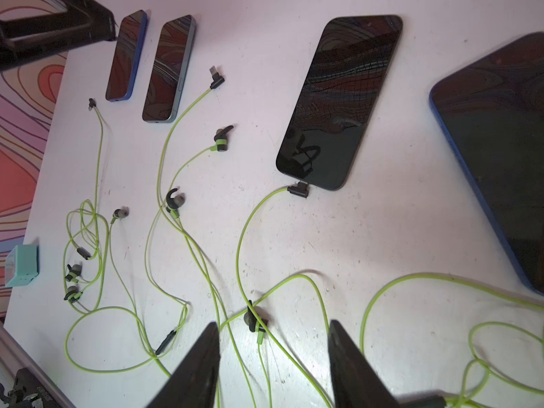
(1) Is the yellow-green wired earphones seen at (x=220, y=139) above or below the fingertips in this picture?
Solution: In the picture, the yellow-green wired earphones seen at (x=220, y=139) is above the fingertips.
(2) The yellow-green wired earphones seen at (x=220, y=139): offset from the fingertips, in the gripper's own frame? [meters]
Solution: The fingertips will meet the yellow-green wired earphones seen at (x=220, y=139) after a gripper-frame move of 0.066 meters left, 0.032 meters up and 0.207 meters forward.
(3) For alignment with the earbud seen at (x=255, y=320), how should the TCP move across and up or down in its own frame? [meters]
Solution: Aligning the claw with the earbud seen at (x=255, y=320) in the end effector's frame takes 0.020 meters left and 0.098 meters down.
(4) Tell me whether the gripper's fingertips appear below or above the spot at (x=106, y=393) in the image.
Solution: In the image, the gripper's fingertips are above the spot at (x=106, y=393).
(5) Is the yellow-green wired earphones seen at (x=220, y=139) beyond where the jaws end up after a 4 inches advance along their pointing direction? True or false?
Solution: true
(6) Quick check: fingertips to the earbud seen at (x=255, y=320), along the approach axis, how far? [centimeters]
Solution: Estimated 8.3 centimeters.
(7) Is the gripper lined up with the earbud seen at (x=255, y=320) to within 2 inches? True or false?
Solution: false
